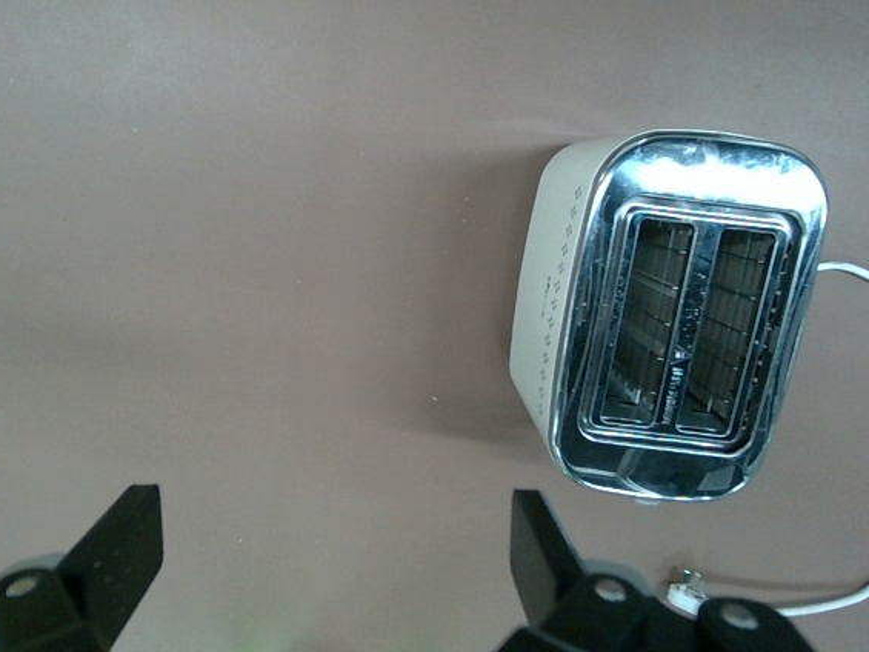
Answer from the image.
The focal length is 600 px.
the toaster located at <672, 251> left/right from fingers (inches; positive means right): 8.3
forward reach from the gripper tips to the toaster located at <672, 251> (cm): 24.3
